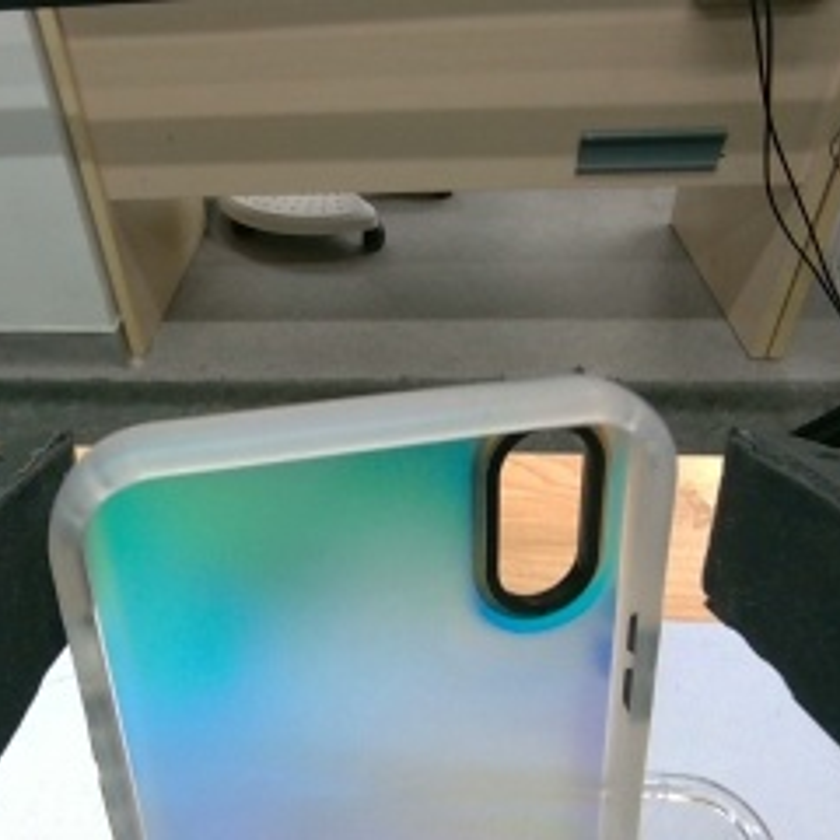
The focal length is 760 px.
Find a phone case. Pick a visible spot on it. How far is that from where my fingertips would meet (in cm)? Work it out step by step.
Where the fingertips would meet: at (390, 476), depth ≈ 11.2 cm
Phone case: at (323, 691), depth ≈ 8.9 cm
Ahead = object depth - fingertip depth = 8.9 - 11.2 = -2.3 cm
Right of the fingertips ≈ -1.0 cm
Down from the fingertips ≈ 2.4 cm
Total distance = √(ahead² + right² + down²) = √((-2.3)² + (-1.0)² + 2.4²) = 3.5 cm
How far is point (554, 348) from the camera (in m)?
1.456
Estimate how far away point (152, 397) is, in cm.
141.1
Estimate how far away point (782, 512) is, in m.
0.086
